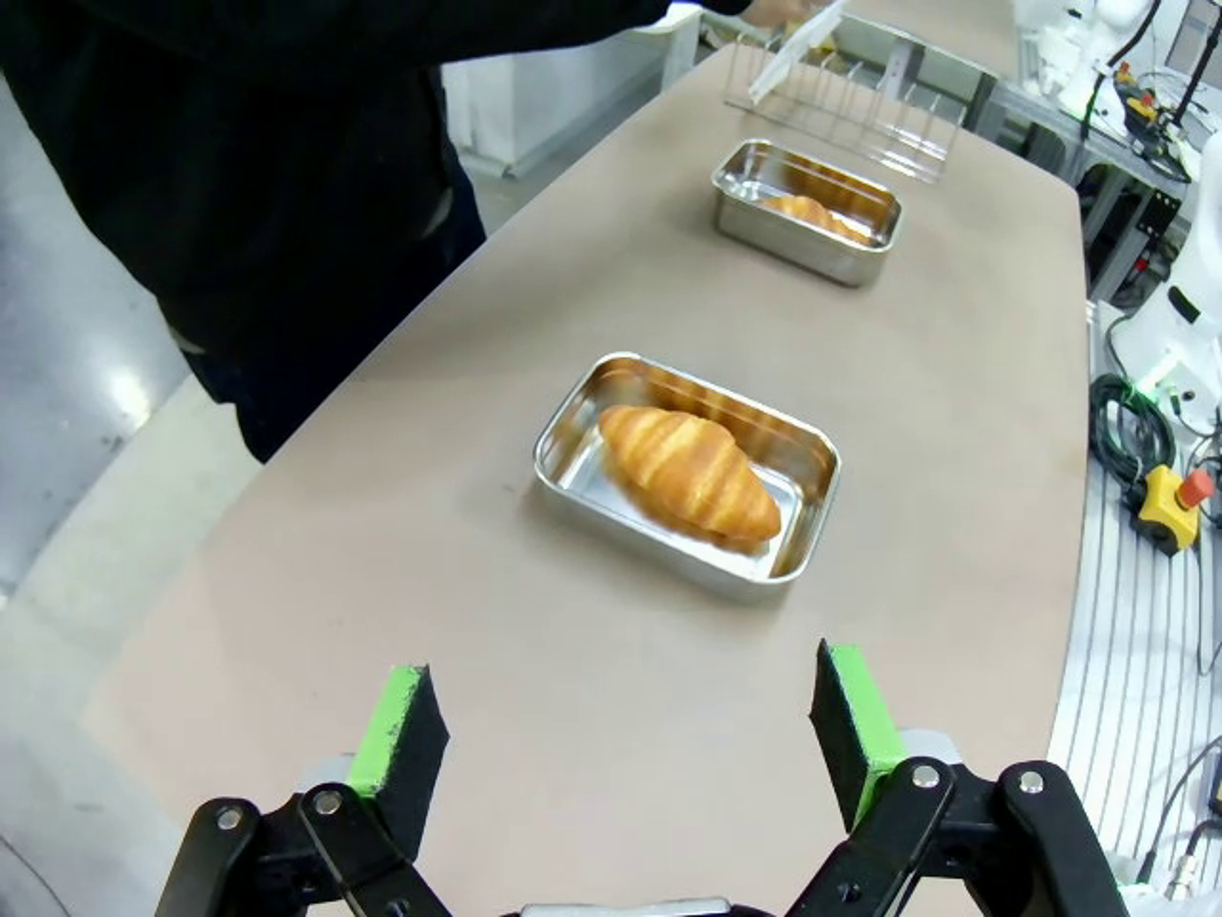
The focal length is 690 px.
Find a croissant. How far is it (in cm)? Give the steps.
Pixel: (676, 457)
Opposite edges: (623, 407), (768, 537)
Size in pixels = √((768 − 623)² + (537 − 407)²) = 195 px
Actual size ≈ 13.5 cm
Distance = focal length × actual size / size in pixels = 690 × 13.5 / 195 = 47.8 cm
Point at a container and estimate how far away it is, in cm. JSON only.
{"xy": [795, 459], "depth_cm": 47.8}
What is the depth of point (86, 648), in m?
1.23
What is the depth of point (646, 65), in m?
2.61
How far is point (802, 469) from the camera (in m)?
0.48
